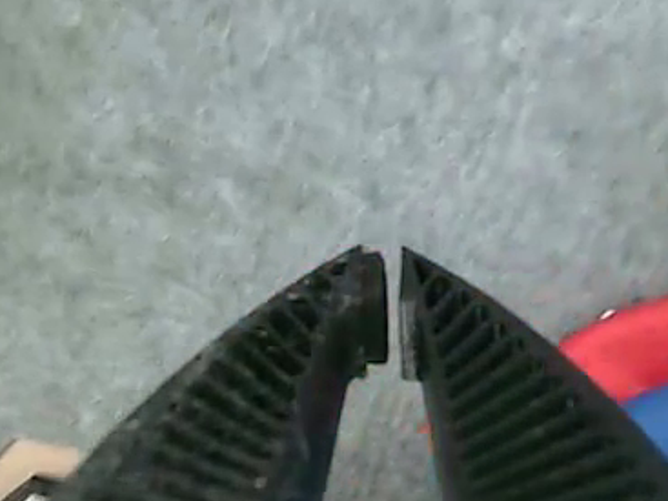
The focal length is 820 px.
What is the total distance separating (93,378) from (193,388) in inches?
7.60

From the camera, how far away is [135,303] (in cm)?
28.4

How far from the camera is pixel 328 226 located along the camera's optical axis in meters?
0.287

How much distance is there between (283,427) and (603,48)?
23.4 cm

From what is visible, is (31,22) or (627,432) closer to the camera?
(627,432)

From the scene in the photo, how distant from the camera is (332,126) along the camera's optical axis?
28.2cm

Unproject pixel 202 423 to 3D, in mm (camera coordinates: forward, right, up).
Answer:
(99, -15, -20)

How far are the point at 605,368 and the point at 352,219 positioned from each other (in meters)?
0.105

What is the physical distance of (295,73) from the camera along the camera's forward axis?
0.913ft

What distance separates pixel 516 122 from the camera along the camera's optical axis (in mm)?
289

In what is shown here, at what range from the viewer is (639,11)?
0.287 metres

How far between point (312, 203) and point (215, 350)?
0.580ft

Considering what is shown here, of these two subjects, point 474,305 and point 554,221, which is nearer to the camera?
point 474,305

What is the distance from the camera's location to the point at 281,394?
10.5 cm

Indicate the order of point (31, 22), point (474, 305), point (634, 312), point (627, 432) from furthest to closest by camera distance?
point (634, 312), point (31, 22), point (474, 305), point (627, 432)

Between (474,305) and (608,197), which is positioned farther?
(608,197)

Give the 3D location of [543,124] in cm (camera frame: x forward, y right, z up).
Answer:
(29.0, 7.5, 4.5)

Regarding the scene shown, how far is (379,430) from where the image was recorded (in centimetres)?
29.9

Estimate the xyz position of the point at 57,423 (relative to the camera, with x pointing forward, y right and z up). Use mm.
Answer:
(287, -90, -56)

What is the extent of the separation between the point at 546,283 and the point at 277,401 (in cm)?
21.4

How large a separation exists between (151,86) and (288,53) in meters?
0.046

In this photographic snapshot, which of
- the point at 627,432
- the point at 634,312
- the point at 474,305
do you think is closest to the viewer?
the point at 627,432

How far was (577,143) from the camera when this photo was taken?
0.958ft
